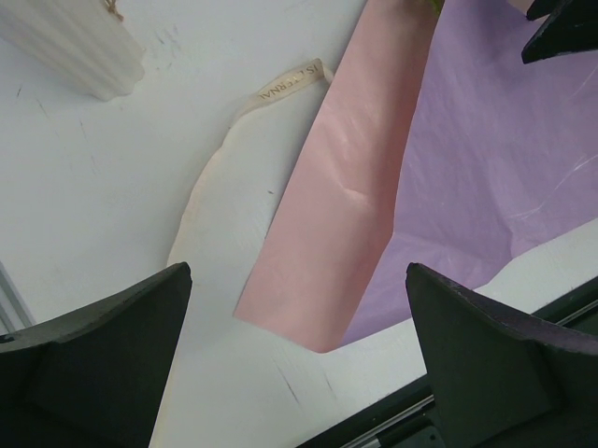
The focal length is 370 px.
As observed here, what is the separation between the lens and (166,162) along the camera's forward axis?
0.398 metres

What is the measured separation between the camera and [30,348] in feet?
0.211

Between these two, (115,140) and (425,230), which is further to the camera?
(115,140)

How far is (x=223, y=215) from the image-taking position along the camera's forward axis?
40.4cm

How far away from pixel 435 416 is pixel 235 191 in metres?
0.348

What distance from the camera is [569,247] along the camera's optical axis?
43.5 cm

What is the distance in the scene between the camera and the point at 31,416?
0.213 feet

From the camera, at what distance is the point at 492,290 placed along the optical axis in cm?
42.9

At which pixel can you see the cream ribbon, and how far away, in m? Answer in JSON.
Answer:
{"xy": [199, 189], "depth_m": 0.400}

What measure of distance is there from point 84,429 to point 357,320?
31.2 centimetres

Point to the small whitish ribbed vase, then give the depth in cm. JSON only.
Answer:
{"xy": [84, 47], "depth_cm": 29.6}

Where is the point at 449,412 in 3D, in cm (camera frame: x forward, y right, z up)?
(10.6, 4.3, -5.3)

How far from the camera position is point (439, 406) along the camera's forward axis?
0.114 metres

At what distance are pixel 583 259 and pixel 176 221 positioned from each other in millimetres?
481

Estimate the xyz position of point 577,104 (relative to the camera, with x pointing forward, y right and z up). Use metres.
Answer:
(0.427, 0.326, 0.148)

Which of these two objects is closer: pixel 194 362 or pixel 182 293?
pixel 182 293

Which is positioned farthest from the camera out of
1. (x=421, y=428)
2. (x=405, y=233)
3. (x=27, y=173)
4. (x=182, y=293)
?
(x=421, y=428)

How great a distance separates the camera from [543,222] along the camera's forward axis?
0.432 m

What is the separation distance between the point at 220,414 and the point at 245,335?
94 millimetres
